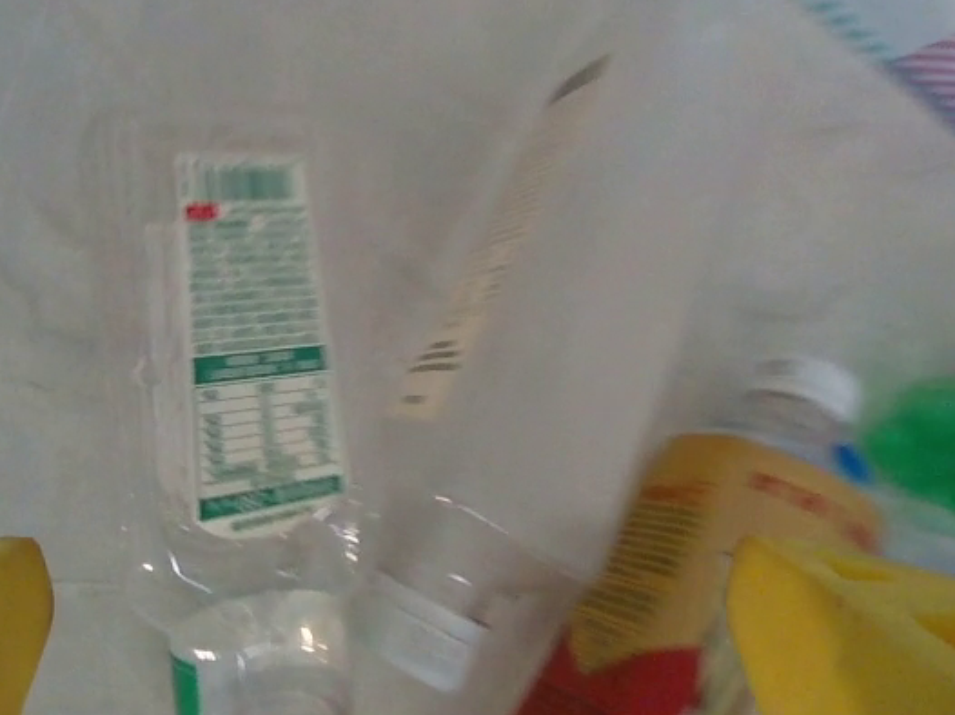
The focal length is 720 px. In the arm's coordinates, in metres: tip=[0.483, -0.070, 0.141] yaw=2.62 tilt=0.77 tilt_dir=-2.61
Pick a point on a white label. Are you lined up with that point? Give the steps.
White label: at (431, 378)
Spot straight below the gripper: (209, 514)
Error right in the image ~ 0.053 m
Error up in the image ~ 0.035 m
Image right, in the arm's axes = (cos(yaw), sin(yaw)) = (cos(2.62), sin(2.62)) = (-0.867, 0.498)
Image up, in the arm's axes = (-sin(yaw), cos(yaw)) = (-0.498, -0.867)
Move = error right * image right + error up * image up = 0.053 * (-0.867, 0.498) + 0.035 * (-0.498, -0.867) = (-0.063, -0.004) m
Goal = tip + move = (0.483, -0.070) + (-0.063, -0.004) = (0.420, -0.074) m
Distance to move = sqrt((-0.063)**2 + (-0.004)**2) = 0.063 m
Lined up (within 0.02 m)? 0.063 >= 0.02, so no
